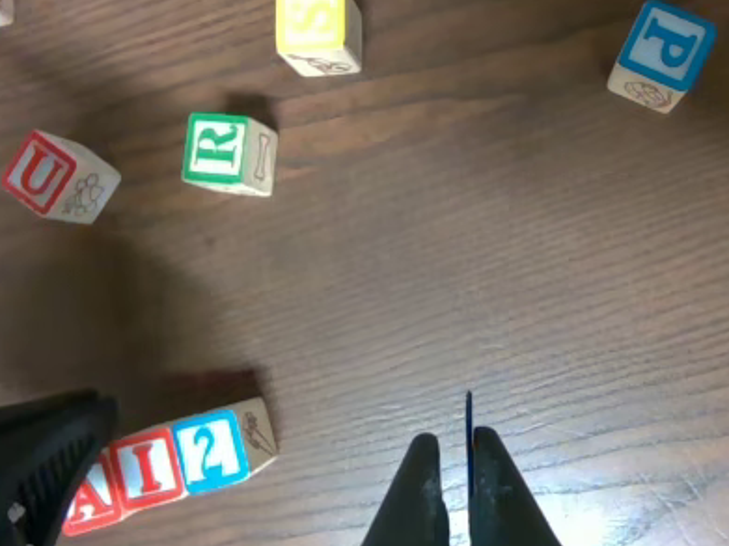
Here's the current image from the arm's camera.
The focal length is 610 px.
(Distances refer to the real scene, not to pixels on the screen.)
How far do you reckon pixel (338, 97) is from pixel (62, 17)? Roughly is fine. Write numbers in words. one hundred fifty-two millimetres
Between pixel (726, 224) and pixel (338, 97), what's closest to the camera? pixel (726, 224)
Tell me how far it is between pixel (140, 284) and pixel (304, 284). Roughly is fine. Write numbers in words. eighty-three millimetres
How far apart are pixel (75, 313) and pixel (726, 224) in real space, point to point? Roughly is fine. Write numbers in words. three hundred seven millimetres
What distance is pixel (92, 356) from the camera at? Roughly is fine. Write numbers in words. three hundred thirteen millimetres
